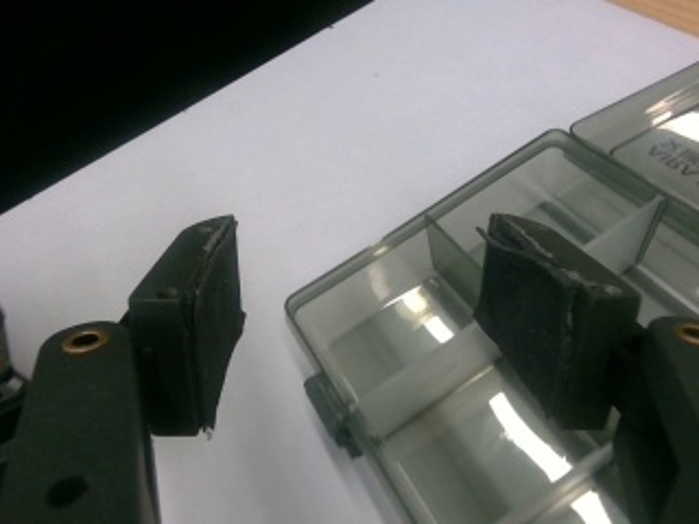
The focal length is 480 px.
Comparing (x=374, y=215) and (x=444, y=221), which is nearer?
(x=444, y=221)

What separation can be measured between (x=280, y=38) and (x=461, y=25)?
15.3 cm

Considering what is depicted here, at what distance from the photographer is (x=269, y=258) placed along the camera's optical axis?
245mm

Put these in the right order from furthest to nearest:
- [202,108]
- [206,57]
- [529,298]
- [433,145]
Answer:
[206,57] > [202,108] > [433,145] > [529,298]

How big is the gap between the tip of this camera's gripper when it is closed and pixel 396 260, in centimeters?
8.2

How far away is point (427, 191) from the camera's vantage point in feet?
0.802

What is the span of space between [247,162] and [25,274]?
156 mm

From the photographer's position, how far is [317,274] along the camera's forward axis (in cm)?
23.2

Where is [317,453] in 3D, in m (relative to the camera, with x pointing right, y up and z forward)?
(-0.012, -0.075, 0.185)

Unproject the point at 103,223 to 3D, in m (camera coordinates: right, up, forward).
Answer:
(-0.155, 0.024, 0.291)

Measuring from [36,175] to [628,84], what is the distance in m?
0.440

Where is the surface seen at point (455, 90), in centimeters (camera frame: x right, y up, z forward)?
(6.2, 10.0, 28.1)

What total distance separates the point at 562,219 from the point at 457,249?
0.233 feet

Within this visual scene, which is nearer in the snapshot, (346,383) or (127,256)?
(346,383)

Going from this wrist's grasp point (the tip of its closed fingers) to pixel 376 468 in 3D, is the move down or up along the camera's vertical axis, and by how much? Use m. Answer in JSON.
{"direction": "down", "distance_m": 0.058}

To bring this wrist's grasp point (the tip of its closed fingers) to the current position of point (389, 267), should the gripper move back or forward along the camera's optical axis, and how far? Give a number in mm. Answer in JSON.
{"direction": "forward", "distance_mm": 81}

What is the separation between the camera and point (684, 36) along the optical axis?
0.258 metres

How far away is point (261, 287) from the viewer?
0.236 metres

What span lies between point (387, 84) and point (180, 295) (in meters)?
0.259

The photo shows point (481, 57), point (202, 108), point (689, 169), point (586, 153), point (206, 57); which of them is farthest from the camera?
point (206, 57)

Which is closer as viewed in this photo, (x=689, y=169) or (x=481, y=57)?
(x=689, y=169)

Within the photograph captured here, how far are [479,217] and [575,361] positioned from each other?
0.131 meters

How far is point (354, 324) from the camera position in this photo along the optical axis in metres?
0.209

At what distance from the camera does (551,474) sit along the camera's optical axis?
0.532 ft

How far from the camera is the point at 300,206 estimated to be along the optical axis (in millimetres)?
259

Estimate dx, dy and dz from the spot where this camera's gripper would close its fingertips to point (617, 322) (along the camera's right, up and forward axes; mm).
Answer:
(38, -3, -37)

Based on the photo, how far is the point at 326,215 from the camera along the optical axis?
0.824 feet
